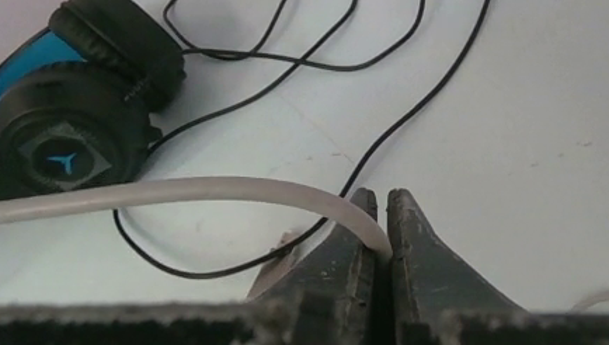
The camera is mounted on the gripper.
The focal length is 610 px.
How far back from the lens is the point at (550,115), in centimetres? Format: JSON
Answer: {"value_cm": 34.4}
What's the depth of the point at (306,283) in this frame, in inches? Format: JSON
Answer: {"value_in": 3.5}
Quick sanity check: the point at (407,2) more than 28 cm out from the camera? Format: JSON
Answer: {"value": true}
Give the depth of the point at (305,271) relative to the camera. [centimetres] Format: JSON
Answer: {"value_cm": 9.6}
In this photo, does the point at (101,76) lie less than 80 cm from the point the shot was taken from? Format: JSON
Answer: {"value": true}
